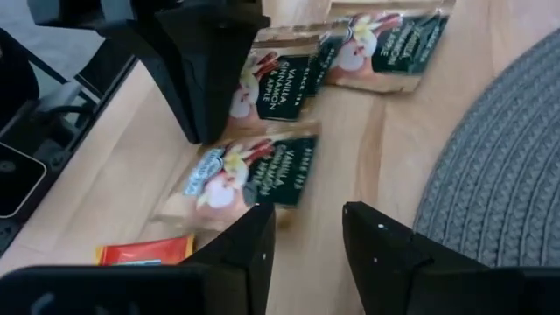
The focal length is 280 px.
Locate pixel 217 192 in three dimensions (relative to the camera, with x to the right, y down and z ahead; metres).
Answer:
(-0.034, 0.018, 0.153)

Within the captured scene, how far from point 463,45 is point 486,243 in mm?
104

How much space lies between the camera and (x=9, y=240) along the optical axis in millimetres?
192

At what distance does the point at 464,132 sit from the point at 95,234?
0.668 ft

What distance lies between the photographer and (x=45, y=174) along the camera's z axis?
0.204 metres

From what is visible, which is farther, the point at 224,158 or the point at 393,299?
the point at 224,158

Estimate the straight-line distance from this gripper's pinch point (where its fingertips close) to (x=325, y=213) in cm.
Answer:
1.9

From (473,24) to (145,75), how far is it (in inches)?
9.75

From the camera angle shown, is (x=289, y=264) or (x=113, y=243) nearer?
(x=289, y=264)

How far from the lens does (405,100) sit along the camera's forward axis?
141 millimetres

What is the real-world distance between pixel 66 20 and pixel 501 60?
0.209m

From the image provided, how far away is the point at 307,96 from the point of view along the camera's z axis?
16.1 centimetres

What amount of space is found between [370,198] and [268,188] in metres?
0.048

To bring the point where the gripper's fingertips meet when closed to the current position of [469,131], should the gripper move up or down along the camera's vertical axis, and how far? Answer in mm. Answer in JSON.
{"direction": "up", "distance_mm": 30}

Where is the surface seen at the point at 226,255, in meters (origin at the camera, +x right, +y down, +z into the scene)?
(-0.012, 0.022, 0.063)

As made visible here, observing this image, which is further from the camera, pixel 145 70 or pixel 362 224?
pixel 145 70

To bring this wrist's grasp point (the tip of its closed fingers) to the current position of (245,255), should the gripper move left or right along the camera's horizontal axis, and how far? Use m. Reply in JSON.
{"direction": "left", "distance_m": 0.019}

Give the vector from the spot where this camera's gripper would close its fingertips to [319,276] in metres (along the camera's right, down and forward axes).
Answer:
(0.004, 0.027, 0.002)

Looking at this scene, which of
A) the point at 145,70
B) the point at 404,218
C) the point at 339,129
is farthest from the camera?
the point at 145,70

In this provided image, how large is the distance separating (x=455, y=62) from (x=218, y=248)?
0.477 feet

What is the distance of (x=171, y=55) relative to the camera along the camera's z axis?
0.502 feet

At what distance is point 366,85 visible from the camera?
15.1 cm

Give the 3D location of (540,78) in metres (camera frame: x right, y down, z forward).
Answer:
(0.111, -0.035, 0.121)

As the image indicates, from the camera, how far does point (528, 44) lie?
0.434ft

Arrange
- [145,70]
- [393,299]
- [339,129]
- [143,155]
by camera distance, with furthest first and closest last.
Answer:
[145,70] → [143,155] → [339,129] → [393,299]

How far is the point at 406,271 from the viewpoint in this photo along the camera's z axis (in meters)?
0.062

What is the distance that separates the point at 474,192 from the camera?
0.107m
